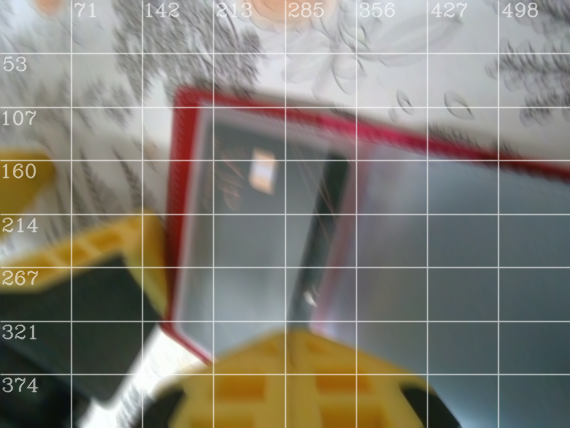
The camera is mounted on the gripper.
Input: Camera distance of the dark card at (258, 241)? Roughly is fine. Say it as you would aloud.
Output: five inches
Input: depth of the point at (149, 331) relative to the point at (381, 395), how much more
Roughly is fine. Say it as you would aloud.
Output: three inches
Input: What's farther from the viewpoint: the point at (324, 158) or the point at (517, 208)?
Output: the point at (324, 158)
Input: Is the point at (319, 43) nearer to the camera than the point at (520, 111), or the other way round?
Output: the point at (520, 111)
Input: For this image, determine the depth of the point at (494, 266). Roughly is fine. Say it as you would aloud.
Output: three inches
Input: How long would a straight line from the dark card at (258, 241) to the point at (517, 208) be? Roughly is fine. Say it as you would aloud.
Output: three inches
